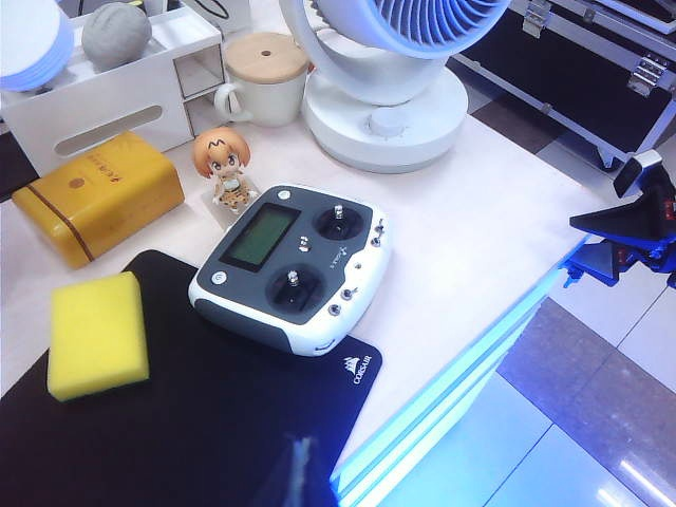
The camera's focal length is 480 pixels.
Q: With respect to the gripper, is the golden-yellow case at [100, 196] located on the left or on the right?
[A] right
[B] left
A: [B]
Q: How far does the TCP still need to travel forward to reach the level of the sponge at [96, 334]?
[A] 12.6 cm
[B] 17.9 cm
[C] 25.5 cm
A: [C]
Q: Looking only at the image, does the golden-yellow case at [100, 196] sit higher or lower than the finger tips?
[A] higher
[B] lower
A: [A]
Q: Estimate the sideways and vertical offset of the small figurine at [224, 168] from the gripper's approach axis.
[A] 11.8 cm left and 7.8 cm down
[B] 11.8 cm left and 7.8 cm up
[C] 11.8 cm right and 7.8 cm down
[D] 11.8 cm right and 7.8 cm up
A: [A]
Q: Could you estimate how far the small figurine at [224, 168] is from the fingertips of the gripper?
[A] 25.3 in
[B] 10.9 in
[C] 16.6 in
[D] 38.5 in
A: [C]
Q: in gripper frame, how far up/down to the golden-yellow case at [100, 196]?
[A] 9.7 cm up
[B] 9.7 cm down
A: [B]
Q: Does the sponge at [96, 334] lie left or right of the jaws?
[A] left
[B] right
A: [A]
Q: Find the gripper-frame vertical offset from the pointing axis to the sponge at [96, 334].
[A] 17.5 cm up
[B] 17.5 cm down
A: [B]
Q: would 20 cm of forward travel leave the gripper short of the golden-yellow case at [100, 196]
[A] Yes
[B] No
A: [A]
